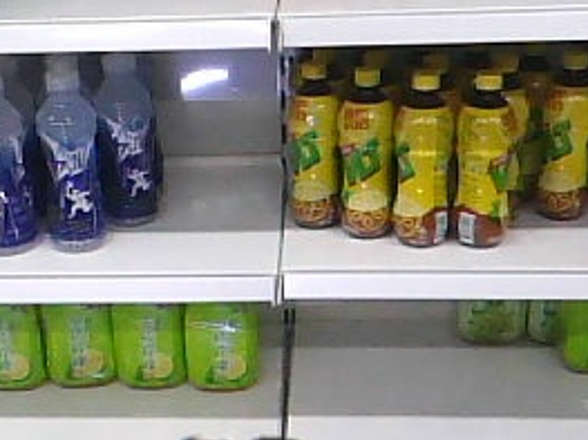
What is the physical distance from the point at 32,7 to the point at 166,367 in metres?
0.530

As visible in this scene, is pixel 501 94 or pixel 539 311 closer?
pixel 501 94

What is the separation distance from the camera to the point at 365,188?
1.309 metres

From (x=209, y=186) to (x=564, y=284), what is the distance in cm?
50.0

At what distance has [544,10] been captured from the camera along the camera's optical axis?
113.1cm

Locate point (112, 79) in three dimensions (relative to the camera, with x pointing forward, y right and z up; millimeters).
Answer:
(1320, -218, 169)

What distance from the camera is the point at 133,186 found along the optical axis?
1.380m

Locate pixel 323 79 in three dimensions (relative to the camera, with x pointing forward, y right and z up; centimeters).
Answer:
(129.9, 3.3, 16.4)

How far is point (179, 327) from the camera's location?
1469 mm

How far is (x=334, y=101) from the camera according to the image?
130.1 cm

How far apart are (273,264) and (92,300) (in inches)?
8.50

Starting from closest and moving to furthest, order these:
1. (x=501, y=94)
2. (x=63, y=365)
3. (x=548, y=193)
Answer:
(x=501, y=94) → (x=548, y=193) → (x=63, y=365)

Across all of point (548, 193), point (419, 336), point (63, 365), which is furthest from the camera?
point (419, 336)

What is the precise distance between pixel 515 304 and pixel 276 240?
0.399 m

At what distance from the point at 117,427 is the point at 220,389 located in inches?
6.01

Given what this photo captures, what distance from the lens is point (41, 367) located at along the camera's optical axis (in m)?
1.507

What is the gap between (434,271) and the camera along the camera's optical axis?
1255mm

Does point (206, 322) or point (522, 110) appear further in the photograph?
point (206, 322)

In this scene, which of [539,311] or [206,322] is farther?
[539,311]

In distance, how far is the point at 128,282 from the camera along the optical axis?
4.166ft

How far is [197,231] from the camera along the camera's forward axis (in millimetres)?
1375

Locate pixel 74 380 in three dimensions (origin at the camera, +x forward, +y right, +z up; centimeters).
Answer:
(150.3, -30.2, -22.2)

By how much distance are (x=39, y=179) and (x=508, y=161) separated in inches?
22.07
